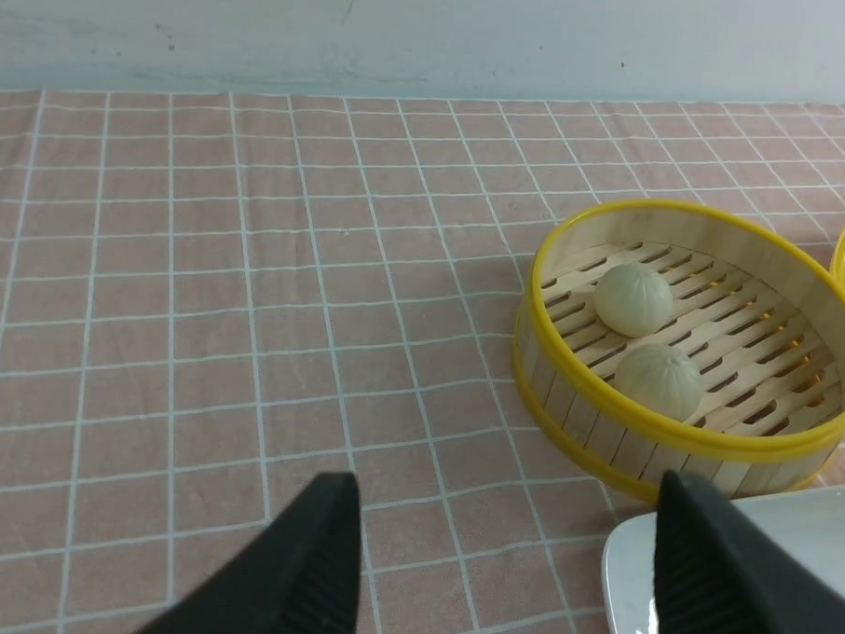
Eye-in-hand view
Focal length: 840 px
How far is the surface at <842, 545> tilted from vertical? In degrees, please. 83°
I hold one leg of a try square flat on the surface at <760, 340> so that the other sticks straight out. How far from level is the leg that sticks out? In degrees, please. 90°
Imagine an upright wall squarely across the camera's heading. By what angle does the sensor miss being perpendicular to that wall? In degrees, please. 45°
